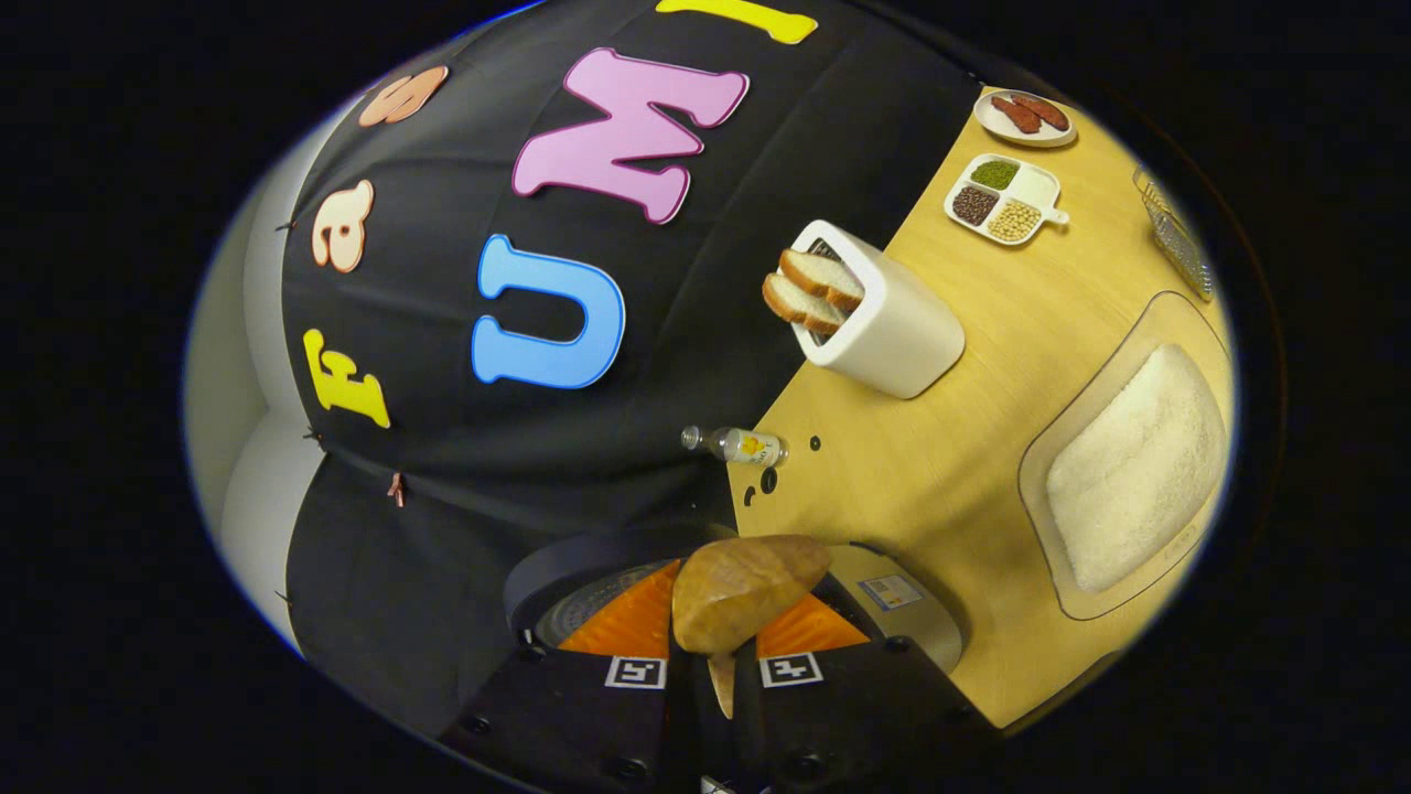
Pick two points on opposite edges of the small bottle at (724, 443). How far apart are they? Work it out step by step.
Actual size ≈ 19.6 cm
Edges: (682, 438), (787, 451)
Size in the image = √((787 − 682)² + (451 − 438)²) = 106 px
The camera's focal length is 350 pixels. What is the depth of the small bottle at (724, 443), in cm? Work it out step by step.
Depth = focal length × actual size / size in the image = 350 × 19.6 / 106 = 64.7 cm
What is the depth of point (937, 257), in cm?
36.8
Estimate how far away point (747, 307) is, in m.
0.62
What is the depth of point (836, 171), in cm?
43.1
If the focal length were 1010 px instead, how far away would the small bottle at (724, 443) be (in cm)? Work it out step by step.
Depth = focal length × actual size / size in the image = 1010 × 19.6 / 106 = 186.8 cm
